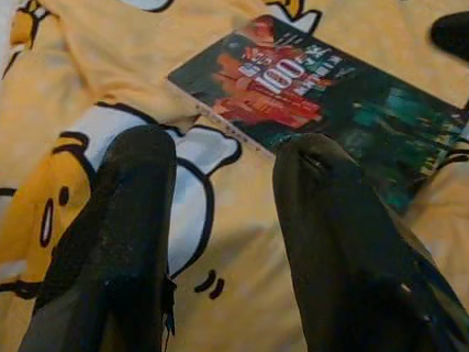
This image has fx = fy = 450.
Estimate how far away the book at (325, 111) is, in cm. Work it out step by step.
Real size: about 19.9 cm
Edge pixels: (202, 51), (436, 166)
Size in the image = sqrt((436 - 202)^2 + (166 - 51)^2) = 261 px
Depth = focal length * real size / size in the image = 450 * 19.9 / 261 = 34.3 cm
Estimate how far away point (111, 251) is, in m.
0.06
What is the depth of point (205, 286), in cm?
29.5
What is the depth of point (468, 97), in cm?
35.5
